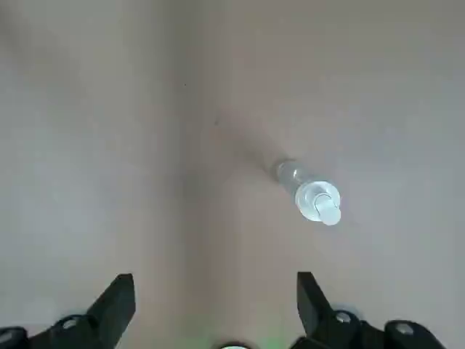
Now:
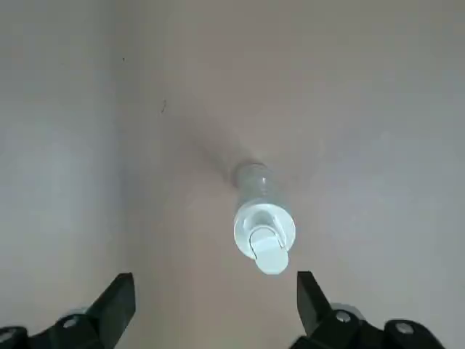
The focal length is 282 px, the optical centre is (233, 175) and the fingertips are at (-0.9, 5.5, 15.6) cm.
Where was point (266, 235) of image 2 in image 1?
[325, 199]
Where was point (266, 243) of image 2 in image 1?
[326, 204]
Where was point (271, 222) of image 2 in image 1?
[325, 192]
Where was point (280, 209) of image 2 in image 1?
[329, 185]
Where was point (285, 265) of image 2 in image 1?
[340, 217]
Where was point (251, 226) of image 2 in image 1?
[312, 197]
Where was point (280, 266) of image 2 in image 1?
[336, 218]
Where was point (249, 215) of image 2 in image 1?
[308, 190]
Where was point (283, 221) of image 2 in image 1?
[333, 192]
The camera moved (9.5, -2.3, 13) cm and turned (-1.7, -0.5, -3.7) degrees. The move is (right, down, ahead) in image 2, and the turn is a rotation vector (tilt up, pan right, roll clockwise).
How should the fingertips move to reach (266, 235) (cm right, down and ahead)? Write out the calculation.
Match in image 1: (325, 199)
Lens distortion: small
Corrected for the turn = (325, 199) rotated by (1.7, 0.5, 3.7) degrees = (326, 197)
Disparity in x = 326 - 266 = 60 px
Pixels from centre = 326 - 233 = 93 px
Depth = (focal length * move right - pixels from centre * move ahead) / disparity = (282 * 9.5 - 93 * 13) / 60 = (2679 - 1209) / 60 = 1470 / 60 = 24.5 cm
Right of the camera = (x - centre x) * depth / focal length = (266 - 233) * 24.5 / 282 = 2.9 cm
Down from the camera = (y - centre y) * depth / focal length = (235 - 175) * 24.5 / 282 = 5.2 cm
Offset = (right, down, depth) - fingertips = (2.9, 5.2, 24.5) - (-0.9, 5.5, 15.6) = (3.8, -0.3, 8.9) cm
Would the fingertips close on that exact spot? no
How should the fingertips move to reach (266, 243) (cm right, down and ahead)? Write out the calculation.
Match in image 1: (326, 204)
Lens distortion: small
Corrected for the turn = (326, 204) rotated by (1.7, 0.5, 3.7) degrees = (327, 202)
Disparity in x = 327 - 266 = 61 px
Pixels from centre = 327 - 233 = 94 px
Depth = (focal length * move right - pixels from centre * move ahead) / disparity = (282 * 9.5 - 94 * 13) / 61 = (2679 - 1222) / 61 = 1457 / 61 = 23.9 cm
Right of the camera = (x - centre x) * depth / focal length = (266 - 233) * 23.9 / 282 = 2.8 cm
Down from the camera = (y - centre y) * depth / focal length = (243 - 175) * 23.9 / 282 = 5.8 cm
Offset = (right, down, depth) - fingertips = (2.8, 5.8, 23.9) - (-0.9, 5.5, 15.6) = (3.7, 0.3, 8.3) cm
Would the fingertips close on that exact spot? no
